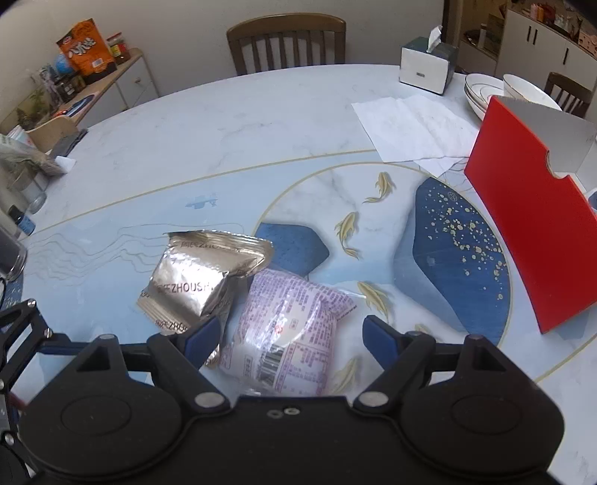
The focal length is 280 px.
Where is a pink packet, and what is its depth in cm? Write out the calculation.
Location: (291, 332)
Endpoints: (264, 389), (304, 279)
Size in pixels = sqrt((304 - 264)^2 + (389 - 279)^2) = 117 px
True size: about 7.4 cm
Depth = focal length * true size / size in pixels = 280 * 7.4 / 117 = 17.7 cm
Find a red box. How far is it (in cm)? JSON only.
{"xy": [530, 231], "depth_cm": 18.3}
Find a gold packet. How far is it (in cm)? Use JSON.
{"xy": [198, 276], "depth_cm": 18.6}
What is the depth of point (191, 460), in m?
0.04
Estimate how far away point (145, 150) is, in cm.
36.1
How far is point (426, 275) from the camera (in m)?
0.21
